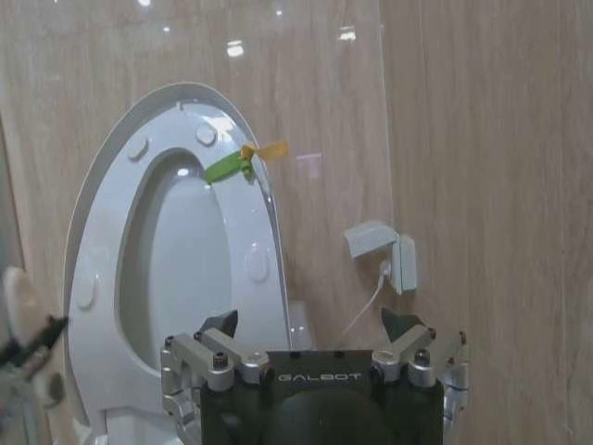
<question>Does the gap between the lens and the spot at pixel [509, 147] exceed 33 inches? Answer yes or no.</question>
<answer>No</answer>
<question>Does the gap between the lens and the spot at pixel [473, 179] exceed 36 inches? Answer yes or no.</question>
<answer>No</answer>
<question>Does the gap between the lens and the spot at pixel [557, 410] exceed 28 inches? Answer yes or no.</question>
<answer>No</answer>
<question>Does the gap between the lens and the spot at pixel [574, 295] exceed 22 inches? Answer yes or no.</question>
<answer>No</answer>
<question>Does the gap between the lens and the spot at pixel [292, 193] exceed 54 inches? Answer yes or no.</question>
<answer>No</answer>
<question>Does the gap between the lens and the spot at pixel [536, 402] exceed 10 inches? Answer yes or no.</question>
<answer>Yes</answer>
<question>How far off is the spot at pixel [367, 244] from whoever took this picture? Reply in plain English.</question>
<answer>27.6 inches, roughly.</answer>
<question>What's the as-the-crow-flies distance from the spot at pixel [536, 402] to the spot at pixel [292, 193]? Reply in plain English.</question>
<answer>23.9 inches or so.</answer>
